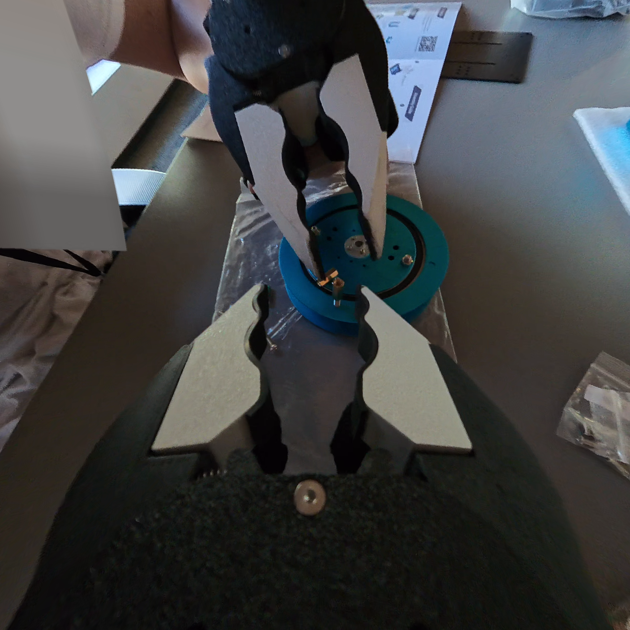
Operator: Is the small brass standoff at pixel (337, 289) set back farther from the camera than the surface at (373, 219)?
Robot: yep
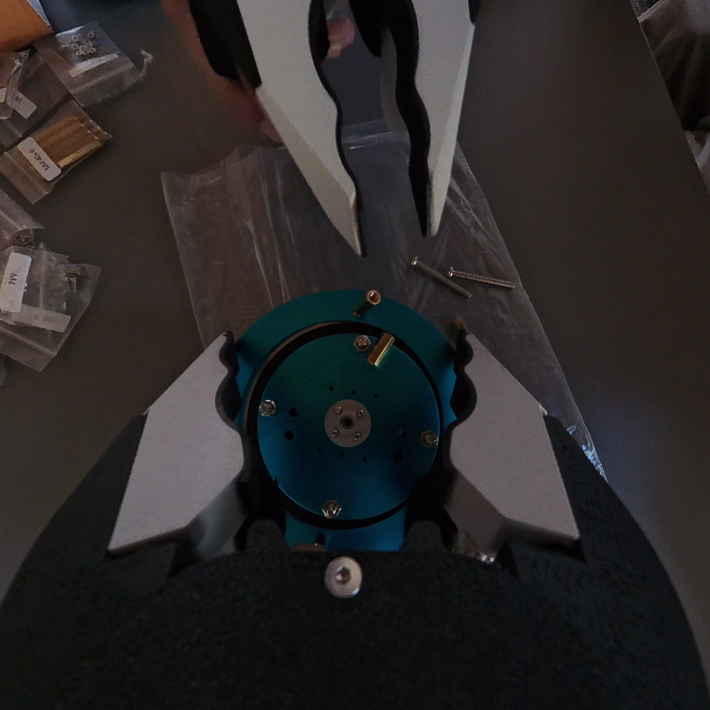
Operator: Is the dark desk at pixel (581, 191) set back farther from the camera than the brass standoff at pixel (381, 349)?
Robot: yep
